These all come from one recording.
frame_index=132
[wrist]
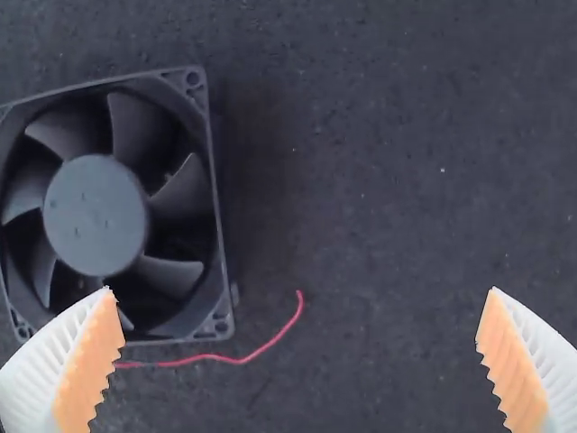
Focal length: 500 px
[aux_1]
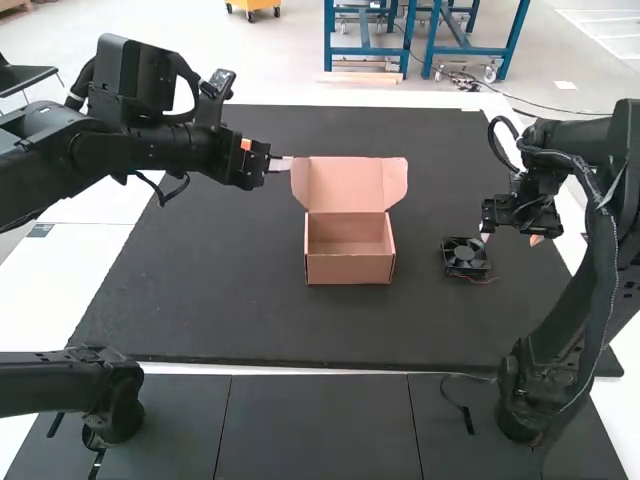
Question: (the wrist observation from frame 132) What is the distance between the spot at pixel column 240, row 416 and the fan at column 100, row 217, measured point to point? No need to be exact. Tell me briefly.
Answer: Just about 11 cm.

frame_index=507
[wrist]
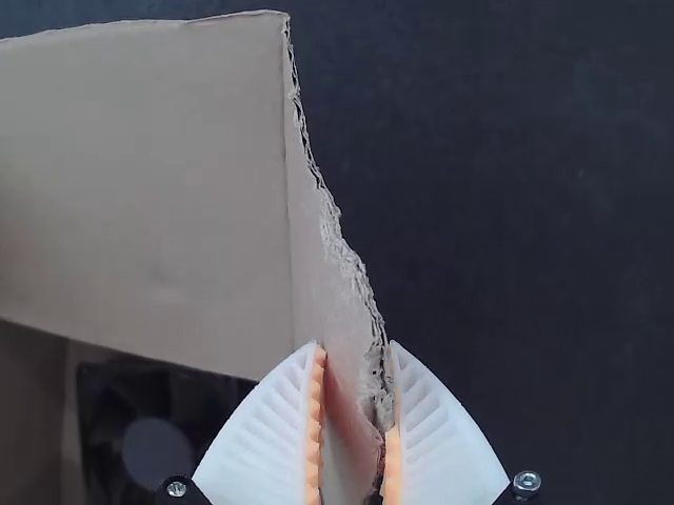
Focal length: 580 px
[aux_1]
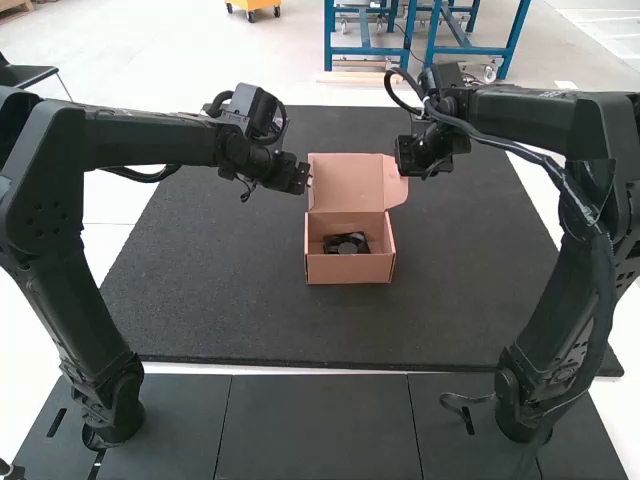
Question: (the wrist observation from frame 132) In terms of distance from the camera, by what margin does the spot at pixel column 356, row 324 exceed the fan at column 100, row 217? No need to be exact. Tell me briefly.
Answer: Approximately 4 cm.

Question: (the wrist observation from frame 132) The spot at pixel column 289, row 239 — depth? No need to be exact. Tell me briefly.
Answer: Approximately 20 cm.

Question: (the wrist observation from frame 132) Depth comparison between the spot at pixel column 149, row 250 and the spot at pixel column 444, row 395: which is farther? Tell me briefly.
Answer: Farther: the spot at pixel column 444, row 395

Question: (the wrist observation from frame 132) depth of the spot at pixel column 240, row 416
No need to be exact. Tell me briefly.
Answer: Approximately 21 cm.

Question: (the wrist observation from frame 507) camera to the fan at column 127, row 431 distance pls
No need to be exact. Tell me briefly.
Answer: 26 cm from the camera.

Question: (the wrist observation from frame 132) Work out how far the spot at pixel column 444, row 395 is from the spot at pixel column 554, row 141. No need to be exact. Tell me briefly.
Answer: roughly 13 cm

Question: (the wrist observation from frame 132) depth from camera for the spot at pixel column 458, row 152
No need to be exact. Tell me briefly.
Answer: Looks like 19 cm.

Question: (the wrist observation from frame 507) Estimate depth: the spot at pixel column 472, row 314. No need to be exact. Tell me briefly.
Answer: Approximately 28 cm.

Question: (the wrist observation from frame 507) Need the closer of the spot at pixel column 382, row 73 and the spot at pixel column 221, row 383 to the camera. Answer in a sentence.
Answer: It's the spot at pixel column 221, row 383.

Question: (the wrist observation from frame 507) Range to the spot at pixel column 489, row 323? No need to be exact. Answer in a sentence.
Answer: The spot at pixel column 489, row 323 sits about 28 cm away.

